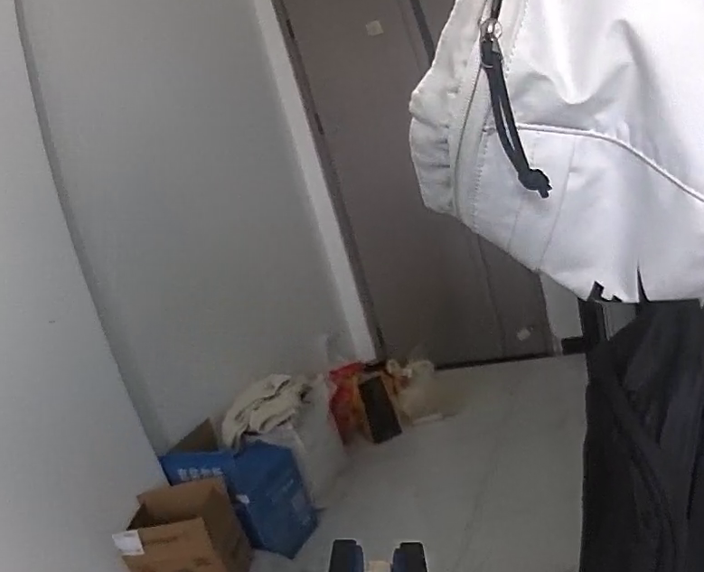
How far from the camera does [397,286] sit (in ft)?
8.732

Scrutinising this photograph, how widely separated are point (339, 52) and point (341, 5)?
23.8cm

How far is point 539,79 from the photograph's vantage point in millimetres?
235

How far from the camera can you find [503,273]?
2.436 m

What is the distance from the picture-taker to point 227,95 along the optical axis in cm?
213.7

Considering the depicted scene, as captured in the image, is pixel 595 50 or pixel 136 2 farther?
pixel 136 2

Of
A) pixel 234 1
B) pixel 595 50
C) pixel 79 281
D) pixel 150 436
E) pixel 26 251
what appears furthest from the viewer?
pixel 234 1

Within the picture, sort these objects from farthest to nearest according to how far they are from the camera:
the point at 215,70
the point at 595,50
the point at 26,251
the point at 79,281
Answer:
the point at 215,70 > the point at 79,281 > the point at 26,251 > the point at 595,50

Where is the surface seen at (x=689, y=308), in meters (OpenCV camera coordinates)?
(0.261, 0.005, 0.379)

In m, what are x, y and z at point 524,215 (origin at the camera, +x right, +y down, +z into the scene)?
(0.094, -0.042, 0.298)

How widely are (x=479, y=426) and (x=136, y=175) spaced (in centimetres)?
143.8

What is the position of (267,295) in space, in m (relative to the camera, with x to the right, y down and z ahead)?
(-0.325, 0.033, 2.133)

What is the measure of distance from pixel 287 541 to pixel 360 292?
1.474 meters

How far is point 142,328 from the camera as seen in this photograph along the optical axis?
151.5 cm

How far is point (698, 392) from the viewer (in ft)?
1.083

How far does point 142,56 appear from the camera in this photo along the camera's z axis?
171.0 cm

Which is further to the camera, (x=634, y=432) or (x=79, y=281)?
(x=79, y=281)

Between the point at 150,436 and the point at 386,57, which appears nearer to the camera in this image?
the point at 150,436

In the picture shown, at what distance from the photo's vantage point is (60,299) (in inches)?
49.05

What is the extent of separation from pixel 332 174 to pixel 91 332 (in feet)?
5.087

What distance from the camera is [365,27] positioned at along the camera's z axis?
2376 millimetres

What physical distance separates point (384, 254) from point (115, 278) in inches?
56.40

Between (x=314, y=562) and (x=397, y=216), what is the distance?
5.359 feet
